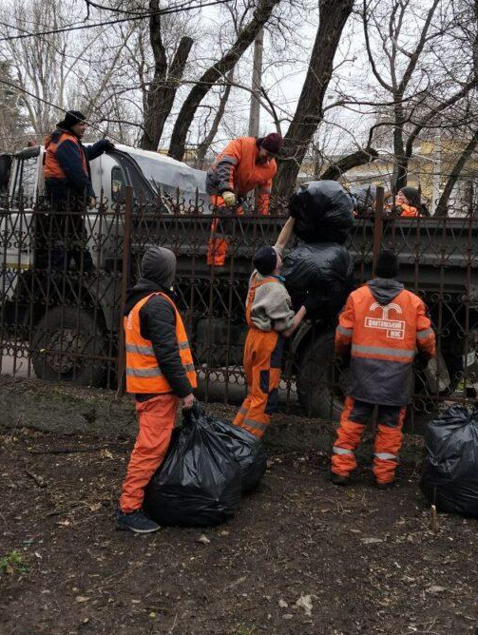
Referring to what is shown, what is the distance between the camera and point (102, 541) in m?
3.49

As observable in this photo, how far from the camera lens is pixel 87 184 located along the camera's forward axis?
5.96 m

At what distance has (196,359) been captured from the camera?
546 centimetres

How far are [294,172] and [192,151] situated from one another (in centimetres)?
567

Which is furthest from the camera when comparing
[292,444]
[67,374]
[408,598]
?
[67,374]

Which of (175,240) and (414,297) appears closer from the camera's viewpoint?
(414,297)

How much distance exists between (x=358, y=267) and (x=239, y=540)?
216 centimetres

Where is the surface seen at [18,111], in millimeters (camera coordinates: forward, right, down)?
(24714, -8488, -7940)

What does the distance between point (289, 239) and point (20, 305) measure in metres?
2.87

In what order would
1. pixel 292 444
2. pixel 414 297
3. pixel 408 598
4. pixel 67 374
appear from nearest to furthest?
pixel 408 598, pixel 414 297, pixel 292 444, pixel 67 374

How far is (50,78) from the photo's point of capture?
2513 cm

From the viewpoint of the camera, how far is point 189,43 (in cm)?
1174

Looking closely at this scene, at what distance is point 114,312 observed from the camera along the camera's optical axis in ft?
18.4

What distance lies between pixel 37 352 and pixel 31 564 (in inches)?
109

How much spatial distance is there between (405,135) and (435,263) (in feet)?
20.6

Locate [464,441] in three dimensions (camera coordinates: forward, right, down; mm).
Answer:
(3555, 1235, 675)

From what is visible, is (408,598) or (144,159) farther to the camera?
(144,159)

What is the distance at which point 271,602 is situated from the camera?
293 centimetres

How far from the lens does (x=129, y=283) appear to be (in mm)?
5272

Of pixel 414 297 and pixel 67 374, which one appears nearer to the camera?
pixel 414 297

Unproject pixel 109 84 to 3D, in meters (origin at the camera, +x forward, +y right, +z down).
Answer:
(17.70, -3.61, -6.51)

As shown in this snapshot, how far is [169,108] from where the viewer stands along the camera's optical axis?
1208 centimetres

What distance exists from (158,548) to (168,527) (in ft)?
0.65
